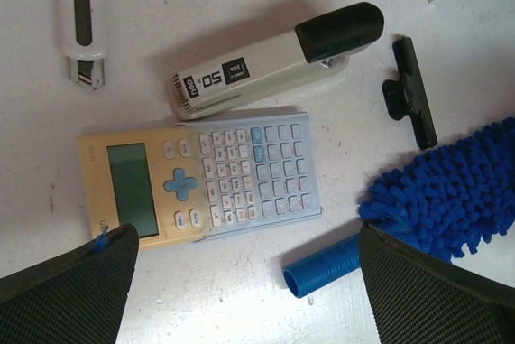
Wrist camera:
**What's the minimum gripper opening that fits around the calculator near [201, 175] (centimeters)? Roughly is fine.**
8

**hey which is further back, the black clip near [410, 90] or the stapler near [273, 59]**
black clip

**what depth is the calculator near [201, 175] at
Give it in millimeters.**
236

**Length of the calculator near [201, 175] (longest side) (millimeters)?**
158

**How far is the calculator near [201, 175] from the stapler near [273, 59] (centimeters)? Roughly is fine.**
9

